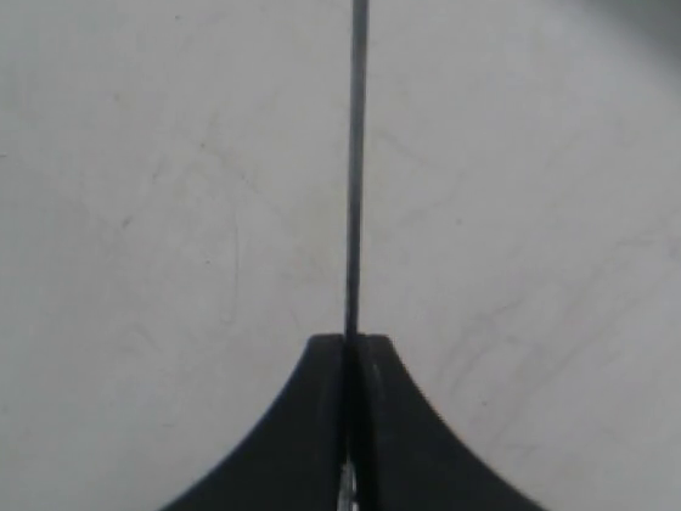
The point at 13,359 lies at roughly 8.4in from the camera.
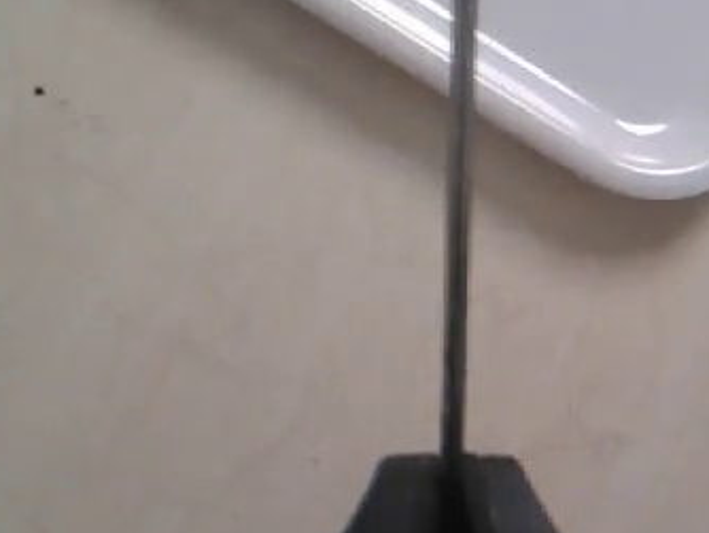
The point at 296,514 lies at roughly 8.2in from the camera.
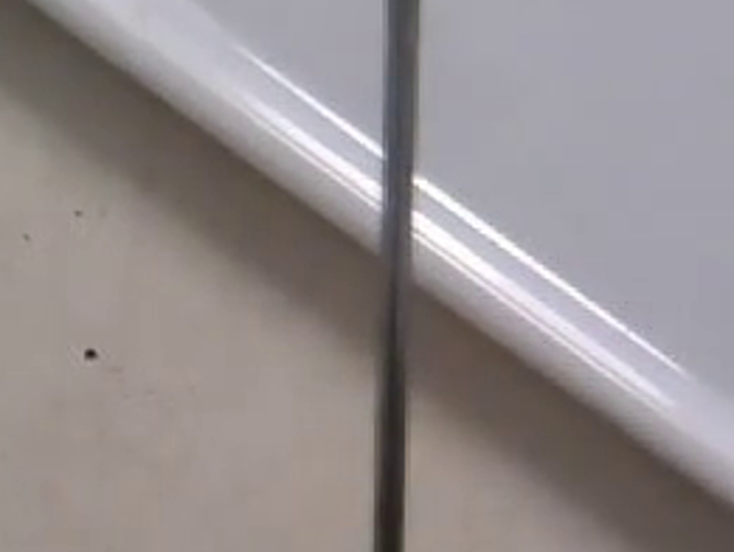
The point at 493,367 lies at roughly 9.3in from the camera.
